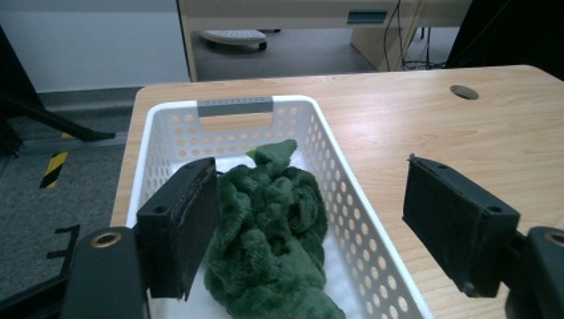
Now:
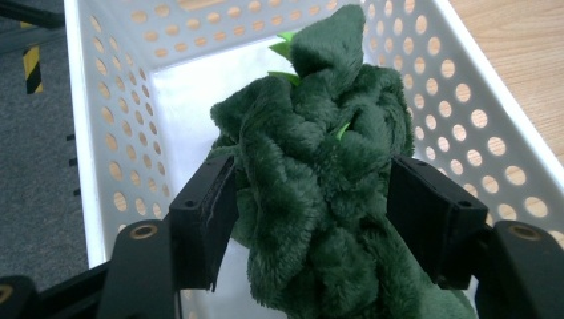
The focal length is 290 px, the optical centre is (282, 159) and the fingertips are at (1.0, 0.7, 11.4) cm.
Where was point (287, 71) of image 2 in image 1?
[252, 166]
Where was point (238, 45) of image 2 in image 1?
[230, 157]
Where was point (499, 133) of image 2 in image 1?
[364, 221]
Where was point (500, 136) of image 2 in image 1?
[365, 222]
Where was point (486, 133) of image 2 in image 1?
[360, 222]
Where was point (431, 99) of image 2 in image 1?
[339, 205]
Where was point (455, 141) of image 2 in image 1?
[350, 230]
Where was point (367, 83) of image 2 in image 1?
[292, 174]
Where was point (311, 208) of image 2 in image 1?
[244, 209]
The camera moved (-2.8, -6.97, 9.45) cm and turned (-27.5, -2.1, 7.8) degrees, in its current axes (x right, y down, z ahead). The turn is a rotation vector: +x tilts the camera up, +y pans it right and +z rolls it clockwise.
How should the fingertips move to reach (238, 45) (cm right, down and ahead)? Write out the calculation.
Match in image 1: (230, 157)
Lens distortion: small
Without the rotation = (230, 157) rotated by (27.5, 2.1, -7.8) degrees = (225, 14)
Shift in y = 14 - 45 = -31 px
Pixels from centre = 14 - 159 = -145 px
Depth = (focal length × move down - pixels from centre × move ahead) / shift = (290 × (-6.97) - (-145) × 9.45) / (-31) = (-2021.3 - (-1370.25)) / (-31) = -651.05 / (-31) = 21.0 cm
Right of the camera = (x - centre x) × depth / focal length = (238 - 282) × 21.0 / 290 = -3.2 cm
Down from the camera = (y - centre y) × depth / focal length = (45 - 159) × 21.0 / 290 = -8.3 cm
Offset = (right, down, depth) - fingertips = (-3.2, -8.3, 21.0) - (1.0, 0.7, 11.4) = (-4.2, -9.0, 9.6) cm
Between the fingers? no
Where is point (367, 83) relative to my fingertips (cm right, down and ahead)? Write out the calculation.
Match in image 1: (292, 174)
Lens distortion: small
Without the rotation = (292, 174) rotated by (27.5, 2.1, -7.8) degrees = (296, 24)
Shift in x = 296 - 367 = -71 px
Pixels from centre = 296 - 282 = 14 px
Depth = (focal length × move right - pixels from centre × move ahead) / shift = (290 × (-2.8) - 14 × 9.45) / (-71) = (-812 - 132.3) / (-71) = -944.3 / (-71) = 13.3 cm
Right of the camera = (x - centre x) × depth / focal length = (367 - 282) × 13.3 / 290 = 3.9 cm
Down from the camera = (y - centre y) × depth / focal length = (83 - 159) × 13.3 / 290 = -3.5 cm
Offset = (right, down, depth) - fingertips = (3.9, -3.5, 13.3) - (1.0, 0.7, 11.4) = (2.9, -4.2, 1.9) cm
Between the fingers? no
